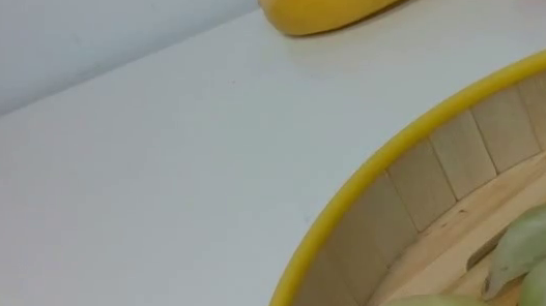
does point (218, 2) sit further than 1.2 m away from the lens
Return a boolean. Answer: false
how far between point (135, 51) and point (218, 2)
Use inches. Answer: Estimated: 2.3 in.
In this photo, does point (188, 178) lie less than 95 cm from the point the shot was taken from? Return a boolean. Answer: true
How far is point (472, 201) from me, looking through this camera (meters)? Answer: 0.332 m.
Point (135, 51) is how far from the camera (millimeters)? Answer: Around 572 mm.
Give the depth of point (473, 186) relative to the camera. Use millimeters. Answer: Somewhere near 334 mm.
